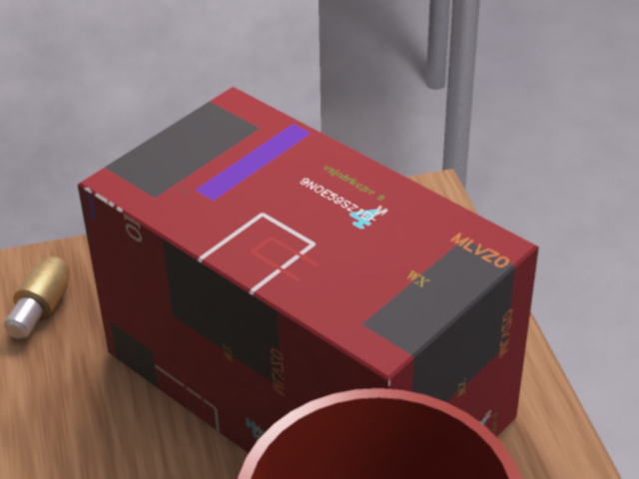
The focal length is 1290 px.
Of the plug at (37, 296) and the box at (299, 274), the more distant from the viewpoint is the plug.
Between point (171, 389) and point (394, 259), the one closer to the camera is point (394, 259).
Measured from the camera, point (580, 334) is 146.9 cm away.
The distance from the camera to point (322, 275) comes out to 37.6 cm.
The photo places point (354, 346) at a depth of 35.5 cm.
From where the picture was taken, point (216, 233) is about 39.1 cm away.
